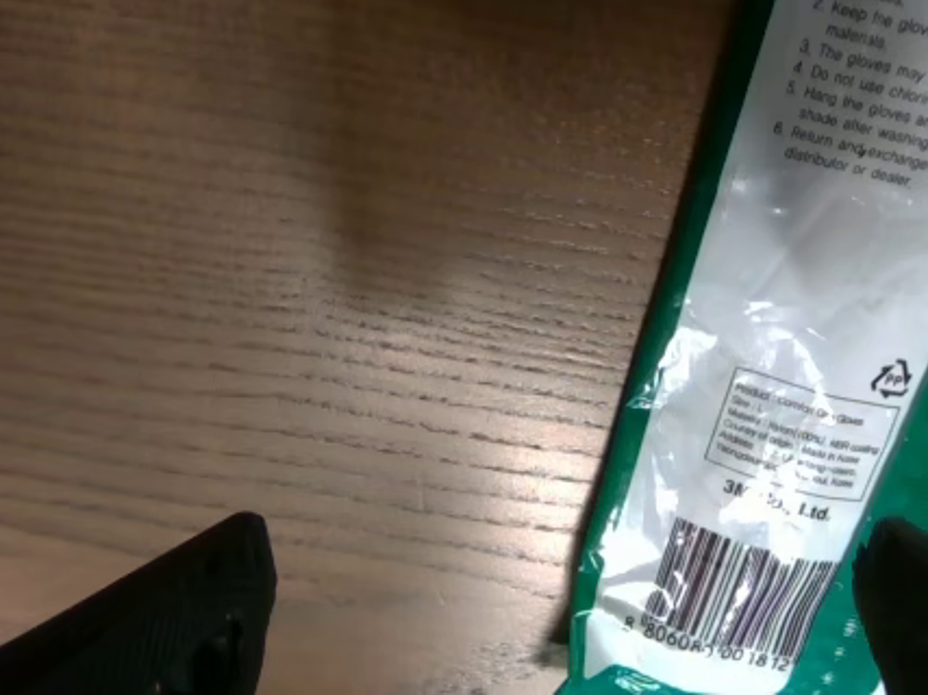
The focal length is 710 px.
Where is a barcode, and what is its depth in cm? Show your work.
Pixel: (737, 598)
Endpoints: (659, 572), (812, 616)
Size in the image = √((812 − 659)² + (616 − 572)²) = 159 px
Real size ≈ 3.5 cm
Depth = focal length × real size ÷ size in the image = 710 × 3.5 ÷ 159 = 15.6 cm
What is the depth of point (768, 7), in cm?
12.0
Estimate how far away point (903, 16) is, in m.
0.117
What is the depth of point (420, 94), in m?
0.130
